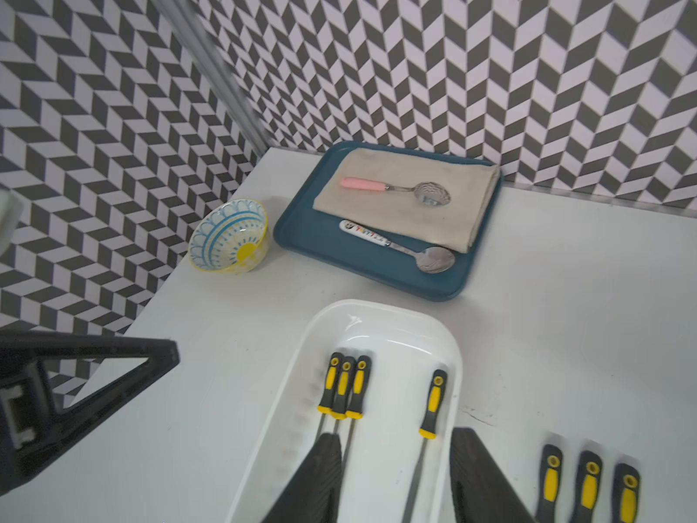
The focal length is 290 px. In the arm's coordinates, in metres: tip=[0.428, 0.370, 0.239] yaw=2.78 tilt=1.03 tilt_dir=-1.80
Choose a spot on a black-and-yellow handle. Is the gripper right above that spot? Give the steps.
Black-and-yellow handle: pixel (434, 401)
Spot straight below the gripper: (427, 459)
Error right in the image ~ 0.012 m
Error up in the image ~ 0.047 m
Image right, in the arm's axes = (cos(yaw), sin(yaw)) = (cos(2.78), sin(2.78)) = (-0.935, 0.354)
Image up, in the arm's axes = (-sin(yaw), cos(yaw)) = (-0.354, -0.935)
Move = error right * image right + error up * image up = 0.012 * (-0.935, 0.354) + 0.047 * (-0.354, -0.935) = (-0.028, -0.040) m
Goal = tip + move = (0.428, 0.370) + (-0.028, -0.040) = (0.400, 0.330) m
Length of the move = sqrt((-0.028)**2 + (-0.040)**2) = 0.049 m
Lined up (within 0.02 m)? 0.049 >= 0.02, so no
